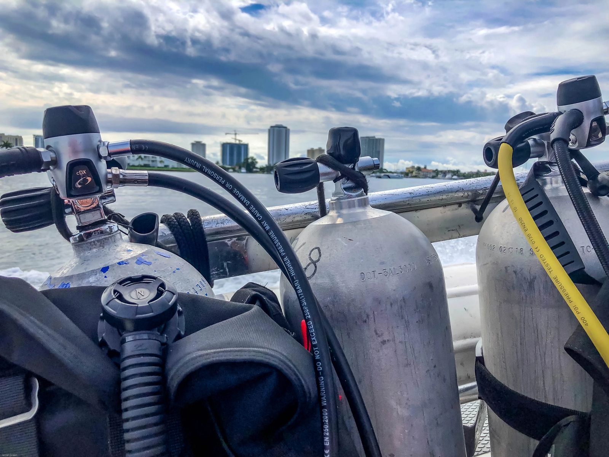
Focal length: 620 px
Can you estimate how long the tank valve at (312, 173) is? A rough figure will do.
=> 12cm
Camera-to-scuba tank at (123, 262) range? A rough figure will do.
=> 65cm
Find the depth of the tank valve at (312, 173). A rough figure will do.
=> 71cm
